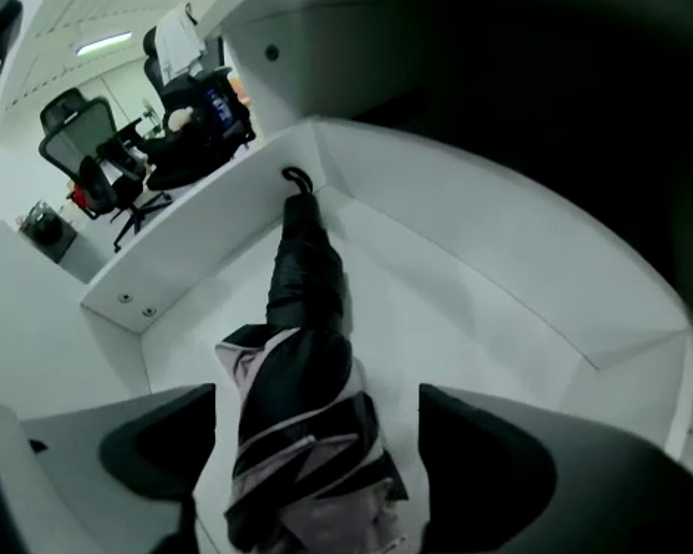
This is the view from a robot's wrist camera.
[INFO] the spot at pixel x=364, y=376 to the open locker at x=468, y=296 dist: 91 mm
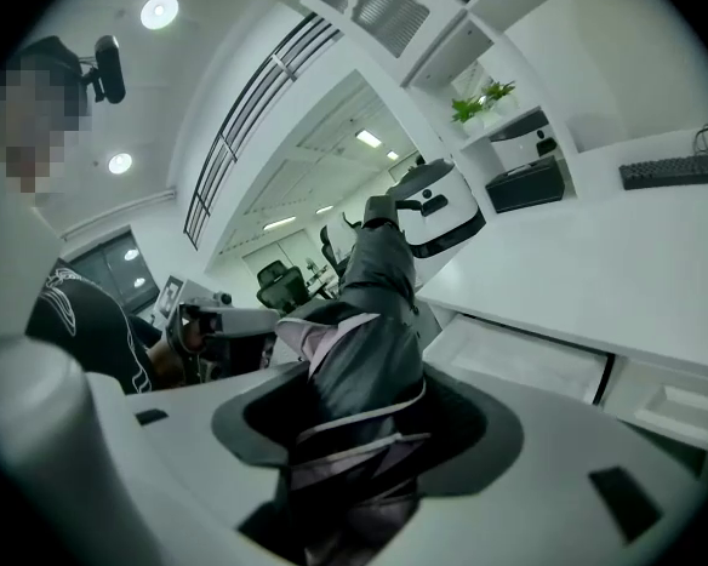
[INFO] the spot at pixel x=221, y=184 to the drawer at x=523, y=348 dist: 4064 mm
